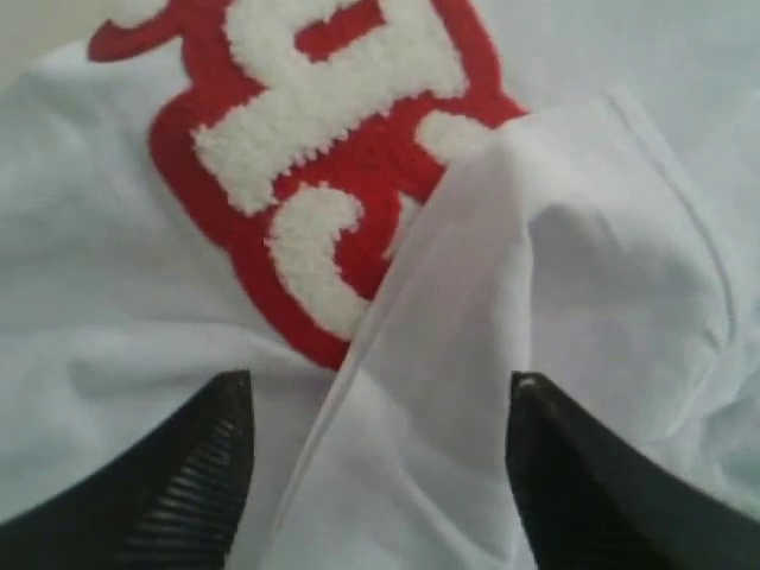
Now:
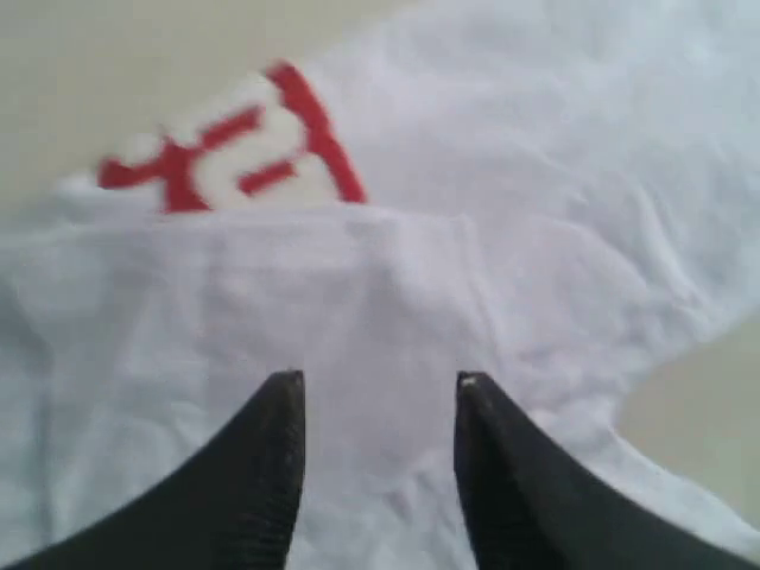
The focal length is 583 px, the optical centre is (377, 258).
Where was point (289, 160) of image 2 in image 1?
[376, 0]
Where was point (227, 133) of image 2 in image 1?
out of view
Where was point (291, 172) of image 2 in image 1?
[380, 20]
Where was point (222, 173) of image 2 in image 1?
[274, 26]
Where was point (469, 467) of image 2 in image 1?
on the gripper
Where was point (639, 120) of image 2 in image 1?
out of view
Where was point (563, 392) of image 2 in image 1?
out of view
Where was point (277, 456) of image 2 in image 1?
on the gripper
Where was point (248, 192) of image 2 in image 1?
[314, 55]
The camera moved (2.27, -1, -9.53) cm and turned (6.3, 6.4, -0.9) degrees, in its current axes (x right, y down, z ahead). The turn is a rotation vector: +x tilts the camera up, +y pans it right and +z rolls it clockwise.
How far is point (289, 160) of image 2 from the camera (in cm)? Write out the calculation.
Same point in image 1: (376, 0)
Lens distortion: small
Without the rotation = (376, 0) rotated by (-6.3, -6.4, 0.9) degrees = (315, 72)
Parallax in y = 72 − 160 = -88 px
Pixels from centre = 72 − 258 = -186 px
Depth = (focal length × move down − pixels from centre × move ahead) / parallax = (583 × (-1) − (-186) × (-9.53)) / (-88) = (-583 − 1772.58) / (-88) = -2355.58 / (-88) = 26.8 cm
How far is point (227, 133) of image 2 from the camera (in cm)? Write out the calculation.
Same point in image 1: out of view, so can't triangulate
Depth by eye ≈ 27.0 cm
